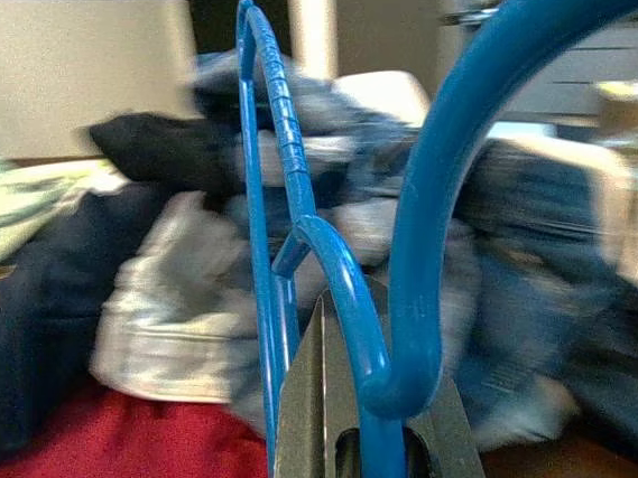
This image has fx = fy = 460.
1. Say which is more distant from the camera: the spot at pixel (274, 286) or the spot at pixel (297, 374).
The spot at pixel (274, 286).
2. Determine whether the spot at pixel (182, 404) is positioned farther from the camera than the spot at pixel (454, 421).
Yes.
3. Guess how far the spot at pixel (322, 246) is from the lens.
0.088 metres.
